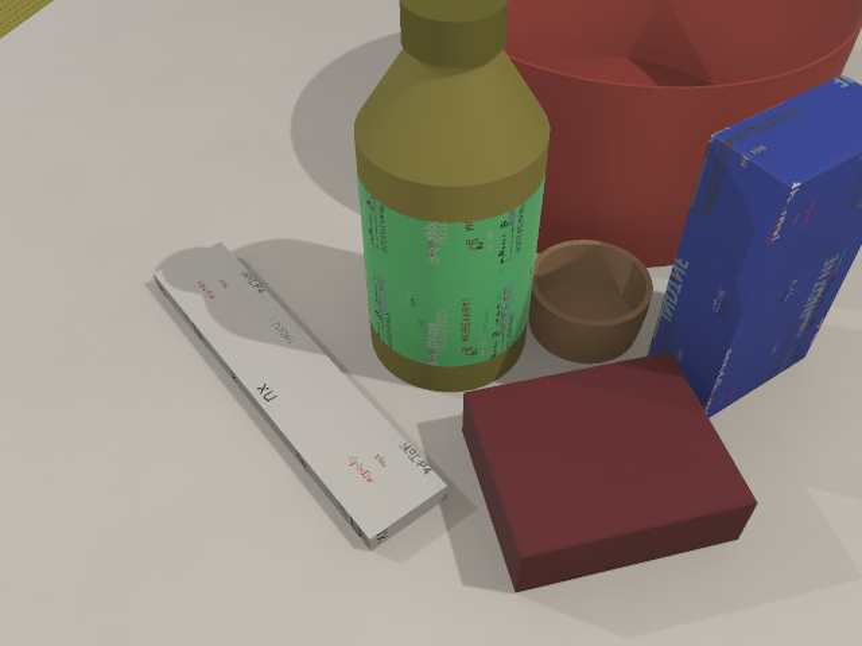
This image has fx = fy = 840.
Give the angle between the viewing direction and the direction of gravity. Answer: 43°
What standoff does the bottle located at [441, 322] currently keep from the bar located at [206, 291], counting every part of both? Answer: 1.7 centimeters
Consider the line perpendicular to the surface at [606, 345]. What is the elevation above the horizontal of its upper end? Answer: 4°
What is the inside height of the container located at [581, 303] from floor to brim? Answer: 2.0 centimeters
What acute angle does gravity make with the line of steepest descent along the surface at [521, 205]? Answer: 1°
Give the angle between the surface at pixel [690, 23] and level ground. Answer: 85°
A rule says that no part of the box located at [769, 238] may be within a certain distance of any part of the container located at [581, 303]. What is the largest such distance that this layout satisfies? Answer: 0.9 centimeters
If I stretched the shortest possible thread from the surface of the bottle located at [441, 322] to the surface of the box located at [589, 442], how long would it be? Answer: 1.8 centimeters
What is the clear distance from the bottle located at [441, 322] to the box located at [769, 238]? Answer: 4.5 centimeters
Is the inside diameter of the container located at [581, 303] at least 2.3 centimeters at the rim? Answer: Yes
